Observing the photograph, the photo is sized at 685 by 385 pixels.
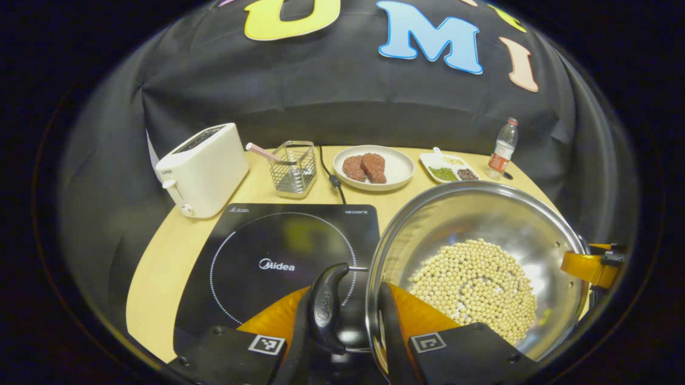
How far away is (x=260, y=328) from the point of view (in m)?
0.072

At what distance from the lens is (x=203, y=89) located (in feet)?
1.310

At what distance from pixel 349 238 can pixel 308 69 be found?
1.534 ft

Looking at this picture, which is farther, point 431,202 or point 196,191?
point 196,191

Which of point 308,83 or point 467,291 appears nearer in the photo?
point 467,291

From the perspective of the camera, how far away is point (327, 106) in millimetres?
459

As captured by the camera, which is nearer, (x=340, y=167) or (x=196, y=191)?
(x=196, y=191)

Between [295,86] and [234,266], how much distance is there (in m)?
0.487

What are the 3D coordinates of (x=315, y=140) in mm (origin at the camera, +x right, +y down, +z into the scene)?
(-79, -170, 539)

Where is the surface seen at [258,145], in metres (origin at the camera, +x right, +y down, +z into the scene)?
(-0.266, -0.173, 0.564)

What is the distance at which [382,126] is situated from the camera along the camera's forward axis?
1.548ft

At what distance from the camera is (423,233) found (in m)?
0.201

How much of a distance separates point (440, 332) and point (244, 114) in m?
0.640

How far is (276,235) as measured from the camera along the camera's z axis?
25.5 centimetres

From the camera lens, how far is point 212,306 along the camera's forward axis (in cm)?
15.5

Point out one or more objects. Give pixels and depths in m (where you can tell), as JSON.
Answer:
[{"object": "water bottle", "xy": [503, 149]}, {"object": "white toaster", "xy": [202, 171], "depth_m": 0.278}, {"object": "wire basket", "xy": [294, 167]}, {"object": "steel pot", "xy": [478, 219], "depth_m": 0.210}, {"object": "black induction cooktop", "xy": [272, 249], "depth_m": 0.234}]

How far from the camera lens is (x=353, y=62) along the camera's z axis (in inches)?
14.91

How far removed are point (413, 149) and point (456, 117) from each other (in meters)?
0.170
